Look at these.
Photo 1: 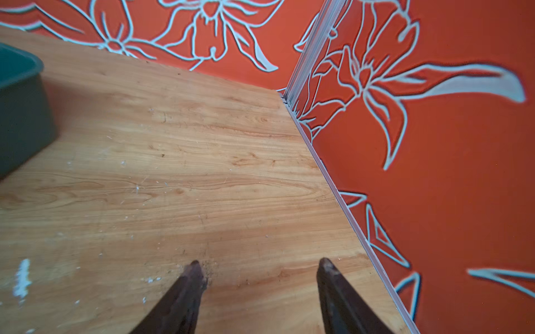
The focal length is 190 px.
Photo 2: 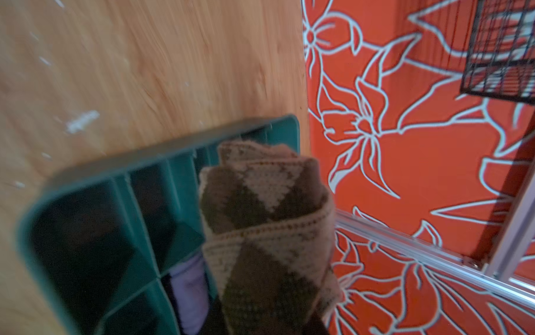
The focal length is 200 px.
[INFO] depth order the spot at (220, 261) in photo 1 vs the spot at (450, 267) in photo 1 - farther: The spot at (450, 267) in photo 1.
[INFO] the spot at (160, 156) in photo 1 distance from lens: 10.5 inches.
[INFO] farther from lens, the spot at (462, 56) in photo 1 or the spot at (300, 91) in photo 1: The spot at (300, 91) in photo 1.
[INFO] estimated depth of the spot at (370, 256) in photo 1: 10.9 inches.
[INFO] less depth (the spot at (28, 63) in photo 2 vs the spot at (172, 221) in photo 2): The spot at (28, 63) in photo 2.
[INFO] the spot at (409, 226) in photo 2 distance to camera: 19.7 inches.
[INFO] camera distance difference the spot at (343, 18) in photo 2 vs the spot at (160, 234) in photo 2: 4.9 inches.
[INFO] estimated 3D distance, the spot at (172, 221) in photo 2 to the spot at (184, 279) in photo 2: 2.9 inches.
